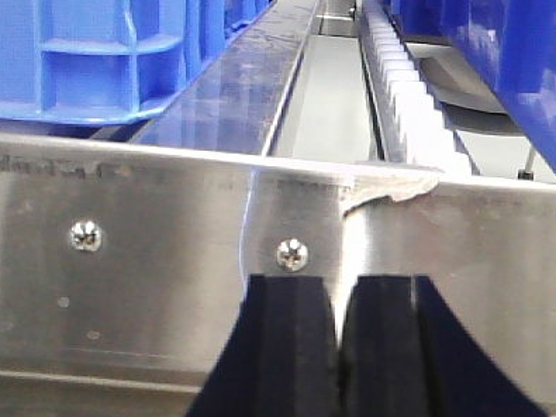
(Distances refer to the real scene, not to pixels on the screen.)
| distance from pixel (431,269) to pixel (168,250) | 7.4 cm |
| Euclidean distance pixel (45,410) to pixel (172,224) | 6.8 cm |
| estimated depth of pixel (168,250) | 20.2 cm |
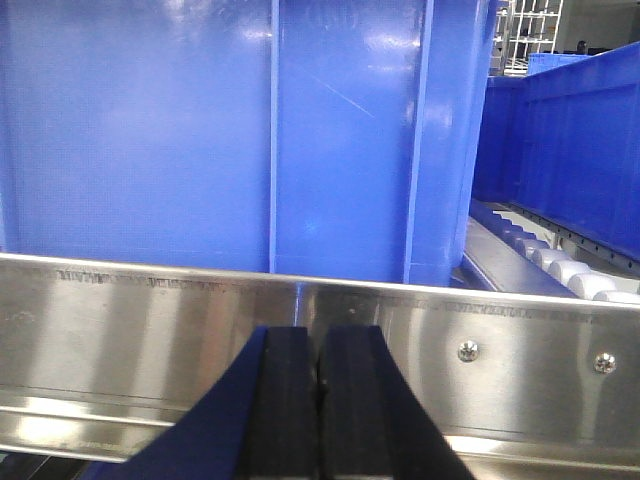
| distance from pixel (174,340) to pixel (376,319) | 9.1 cm |
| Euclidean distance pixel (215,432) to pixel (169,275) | 12.4 cm |
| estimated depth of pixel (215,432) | 7.3 cm |
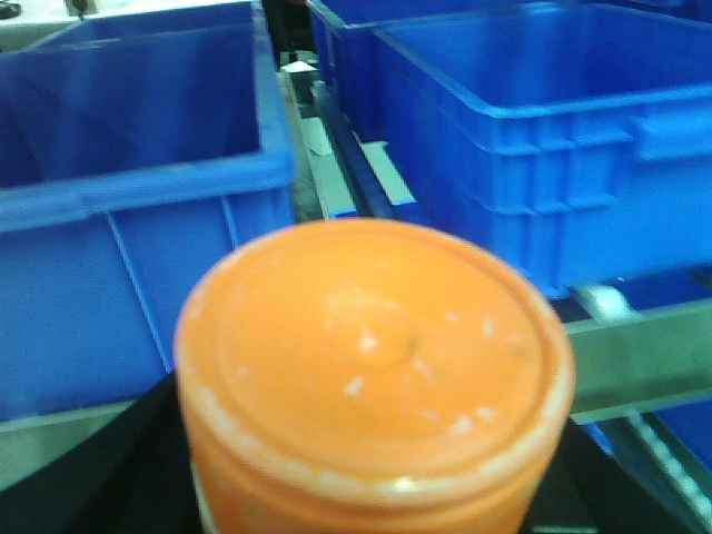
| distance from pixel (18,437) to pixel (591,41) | 75.9 cm |
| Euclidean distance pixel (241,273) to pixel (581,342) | 36.9 cm |
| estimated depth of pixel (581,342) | 40.0 cm |
